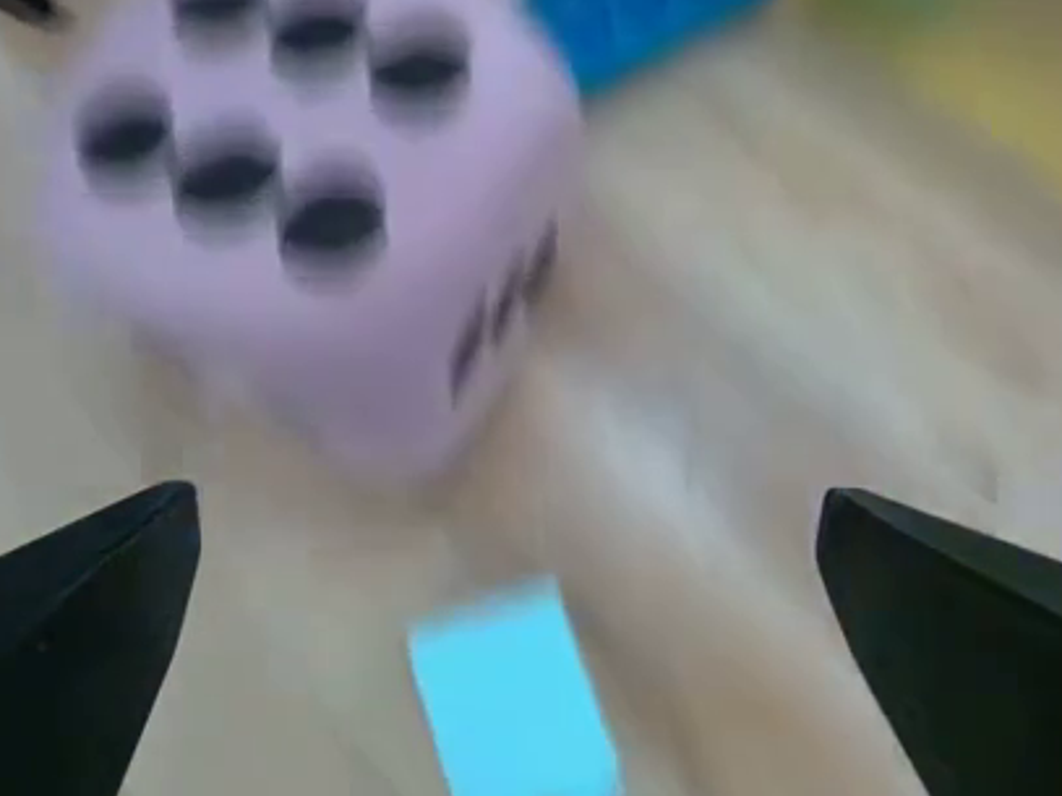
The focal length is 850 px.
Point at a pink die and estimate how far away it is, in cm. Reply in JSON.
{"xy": [319, 131], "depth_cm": 13.9}
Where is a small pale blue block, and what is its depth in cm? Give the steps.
Location: (523, 739)
Endpoints: (436, 743), (594, 697)
Size in the image = sqrt((594 - 436)^2 + (743 - 697)^2) = 165 px
Real size: about 3.2 cm
Distance = focal length * real size / size in the image = 850 * 3.2 / 165 = 16.5 cm
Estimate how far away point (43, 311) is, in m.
0.221
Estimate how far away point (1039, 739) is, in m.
0.073
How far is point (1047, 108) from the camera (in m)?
0.208
